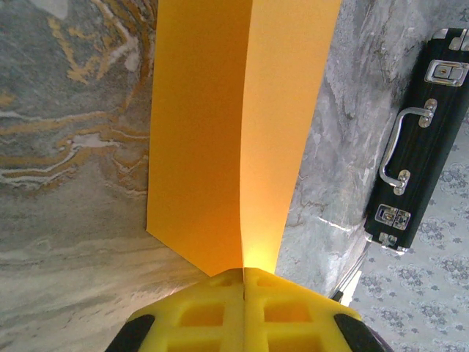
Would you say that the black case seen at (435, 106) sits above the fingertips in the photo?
yes
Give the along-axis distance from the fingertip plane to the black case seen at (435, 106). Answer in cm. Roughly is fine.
about 29 cm
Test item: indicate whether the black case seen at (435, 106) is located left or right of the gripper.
right
